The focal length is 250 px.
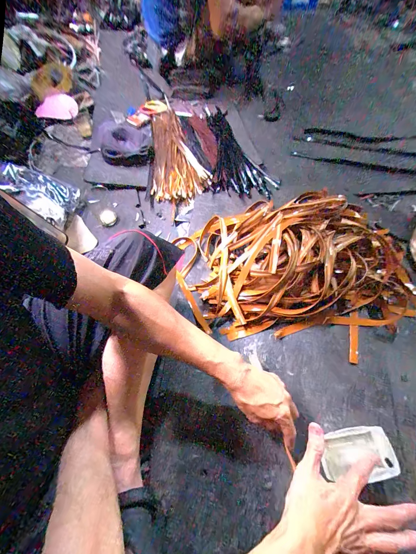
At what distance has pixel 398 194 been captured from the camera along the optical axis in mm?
728

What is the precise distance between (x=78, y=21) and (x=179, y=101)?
827 millimetres

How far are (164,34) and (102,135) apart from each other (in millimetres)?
589

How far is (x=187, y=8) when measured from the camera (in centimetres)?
94.7

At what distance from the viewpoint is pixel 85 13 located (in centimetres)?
139.9

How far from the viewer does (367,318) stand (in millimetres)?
536

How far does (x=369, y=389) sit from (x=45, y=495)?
52.5cm

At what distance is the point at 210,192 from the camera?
0.808 meters

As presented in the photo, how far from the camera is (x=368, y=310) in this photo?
0.542 m

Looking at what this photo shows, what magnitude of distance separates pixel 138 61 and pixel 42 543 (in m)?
1.795

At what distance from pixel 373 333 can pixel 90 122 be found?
122.7 centimetres

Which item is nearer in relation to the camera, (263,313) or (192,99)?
(263,313)

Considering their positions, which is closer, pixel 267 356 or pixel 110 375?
pixel 110 375

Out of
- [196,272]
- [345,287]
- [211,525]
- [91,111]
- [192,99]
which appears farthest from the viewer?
[192,99]

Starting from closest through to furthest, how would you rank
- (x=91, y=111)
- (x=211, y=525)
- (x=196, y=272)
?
(x=211, y=525), (x=196, y=272), (x=91, y=111)

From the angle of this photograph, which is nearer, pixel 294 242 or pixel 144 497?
pixel 144 497

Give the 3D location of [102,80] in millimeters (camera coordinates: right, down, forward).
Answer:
(-533, -996, 1272)

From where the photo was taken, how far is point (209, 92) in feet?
3.635

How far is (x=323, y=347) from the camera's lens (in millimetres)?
502

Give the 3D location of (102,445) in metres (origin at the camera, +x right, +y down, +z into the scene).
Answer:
(-0.169, 0.271, 0.404)

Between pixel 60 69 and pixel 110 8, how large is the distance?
692mm

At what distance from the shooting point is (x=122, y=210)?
0.761 m

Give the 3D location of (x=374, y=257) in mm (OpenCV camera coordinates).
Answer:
(378, -44, 572)
